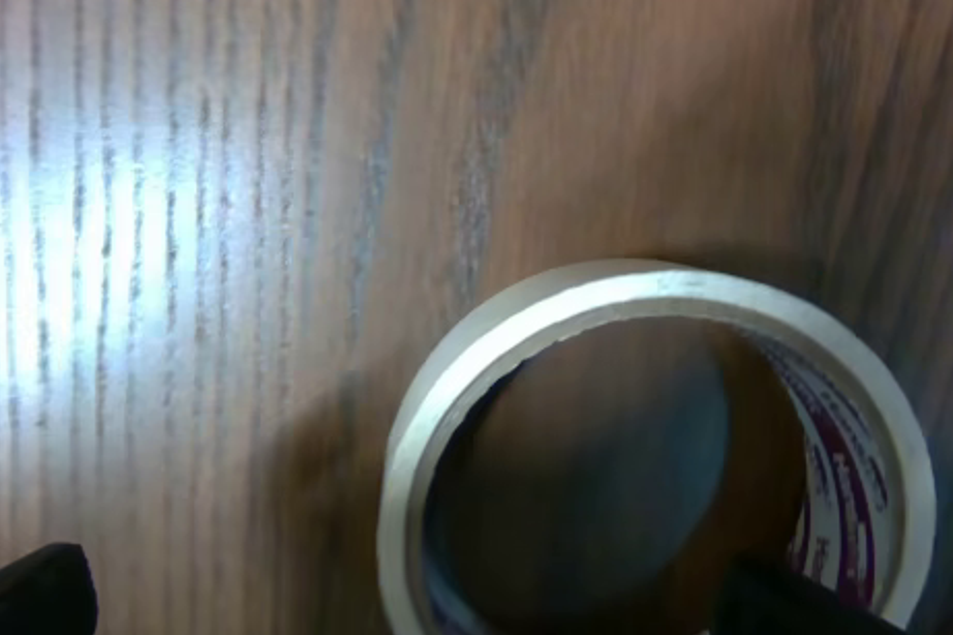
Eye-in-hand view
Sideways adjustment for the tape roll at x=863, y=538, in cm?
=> Something like 8.2 cm to the right.
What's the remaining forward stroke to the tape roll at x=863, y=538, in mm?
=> That'd be 18 mm.
